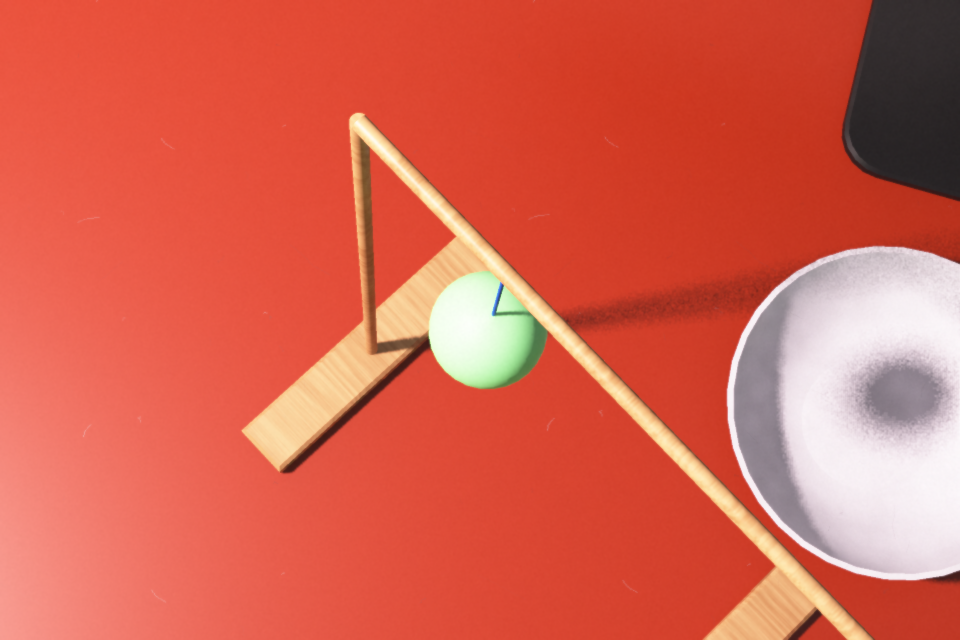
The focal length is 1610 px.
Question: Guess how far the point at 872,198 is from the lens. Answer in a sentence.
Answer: From the look of it, the point at 872,198 is 91.3 centimeters from the camera.

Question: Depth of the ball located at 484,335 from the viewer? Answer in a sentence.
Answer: Looking through the camera, the ball located at 484,335 is about 56.1 centimeters away.

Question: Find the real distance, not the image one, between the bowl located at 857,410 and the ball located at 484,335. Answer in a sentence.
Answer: The Euclidean distance from the bowl located at 857,410 to the ball located at 484,335 measures 38.3 centimeters.

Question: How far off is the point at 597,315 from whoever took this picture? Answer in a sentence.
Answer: The estimated depth of the point at 597,315 from the camera is 88.9 centimeters.

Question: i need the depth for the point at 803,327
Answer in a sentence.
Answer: The estimated depth of the point at 803,327 from the camera is 87.6 centimeters.

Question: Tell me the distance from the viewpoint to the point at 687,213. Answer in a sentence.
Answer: The z-distance from the camera to the point at 687,213 is 90.5 centimeters.

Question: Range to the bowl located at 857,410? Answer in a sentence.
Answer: The camera's distance to the bowl located at 857,410 comes out to 88.1 centimeters.

